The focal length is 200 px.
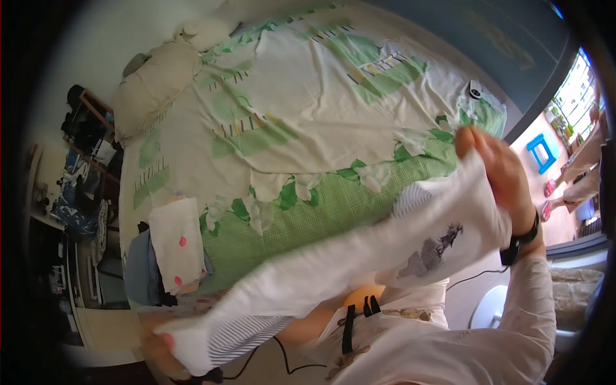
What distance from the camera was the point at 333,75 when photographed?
1.902 ft

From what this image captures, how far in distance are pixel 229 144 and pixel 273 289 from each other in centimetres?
56.2

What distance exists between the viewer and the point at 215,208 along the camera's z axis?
0.52m

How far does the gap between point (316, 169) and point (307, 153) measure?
0.05 m

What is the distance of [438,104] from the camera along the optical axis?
456 mm

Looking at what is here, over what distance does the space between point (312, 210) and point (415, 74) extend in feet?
1.79

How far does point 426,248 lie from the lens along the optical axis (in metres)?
0.29

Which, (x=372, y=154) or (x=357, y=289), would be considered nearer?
(x=372, y=154)

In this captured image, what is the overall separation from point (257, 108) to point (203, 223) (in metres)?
0.41

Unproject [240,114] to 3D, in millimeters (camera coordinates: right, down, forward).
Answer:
(-261, -260, 615)

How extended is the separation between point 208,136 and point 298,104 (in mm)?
342

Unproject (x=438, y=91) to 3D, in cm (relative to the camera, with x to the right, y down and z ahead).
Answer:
(38.1, -30.3, 46.9)

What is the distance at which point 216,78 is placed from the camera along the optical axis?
73.1 centimetres

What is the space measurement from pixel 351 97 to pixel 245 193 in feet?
1.35

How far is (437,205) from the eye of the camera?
0.09m

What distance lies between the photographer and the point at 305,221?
45.4 centimetres

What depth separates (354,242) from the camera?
0.341 feet

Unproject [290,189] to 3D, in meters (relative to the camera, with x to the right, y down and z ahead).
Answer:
(-0.062, 0.000, 0.481)

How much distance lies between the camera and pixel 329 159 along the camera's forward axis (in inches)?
18.96
